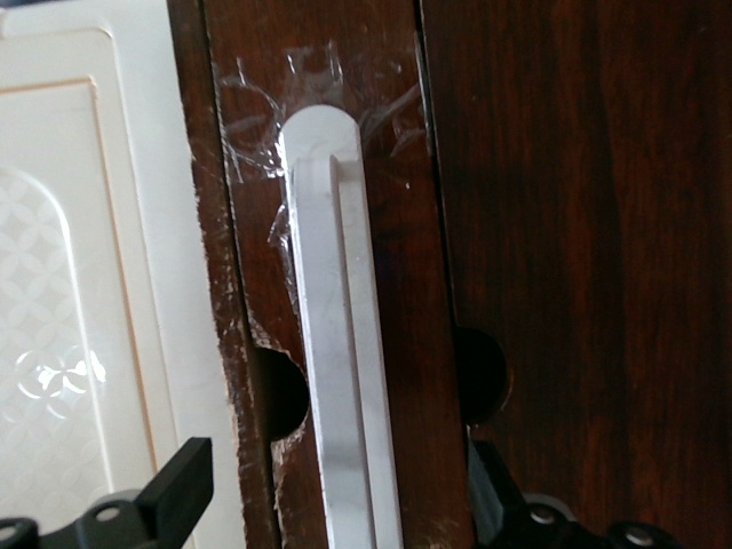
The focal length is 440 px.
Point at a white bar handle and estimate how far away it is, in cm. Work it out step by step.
Position in the image: (339, 378)
Endpoints: (302, 332), (378, 324)
Apparent size = sqrt((378 - 302)**2 + (332 - 324)**2) = 76 px
Physical size ~ 2.9 cm
Depth = focal length * physical size / apparent size = 440 * 2.9 / 76 = 16.8 cm
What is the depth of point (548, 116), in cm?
17.2
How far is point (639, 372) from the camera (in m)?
0.180
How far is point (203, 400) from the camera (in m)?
0.197
